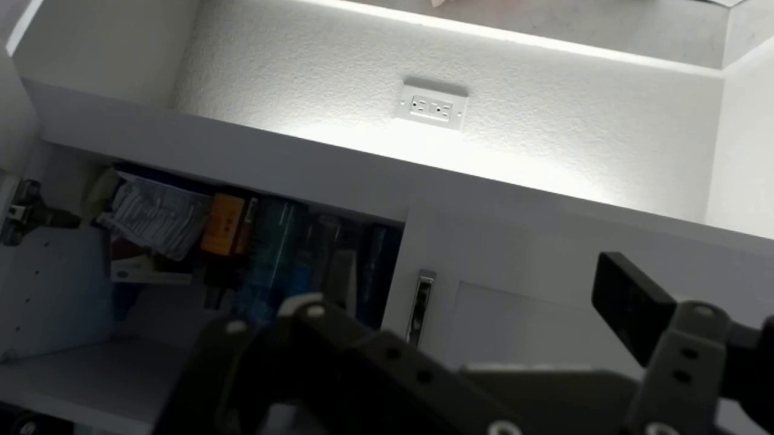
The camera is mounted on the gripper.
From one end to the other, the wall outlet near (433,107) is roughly 11.2 cm.
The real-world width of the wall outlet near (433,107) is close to 5.9 cm.
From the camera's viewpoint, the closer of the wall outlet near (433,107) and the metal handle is the metal handle.
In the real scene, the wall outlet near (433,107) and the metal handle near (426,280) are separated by 46.9 cm, point to point.
